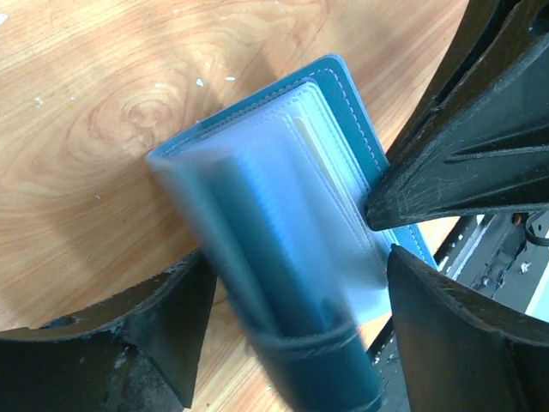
Say the depth of the surface at (208, 295). Answer: Approximately 5.4 inches.
Say the depth of the surface at (150, 174). Answer: Approximately 5.7 inches.
Say the depth of the surface at (99, 32). Answer: Approximately 5.4 inches.
Say the depth of the surface at (223, 320). Answer: Approximately 6.4 inches.
Say the depth of the surface at (245, 228). Answer: Approximately 4.3 inches.
Say the depth of the surface at (24, 49). Answer: Approximately 4.9 inches.
Report the depth value at the surface at (55, 272). Answer: Approximately 5.1 inches.
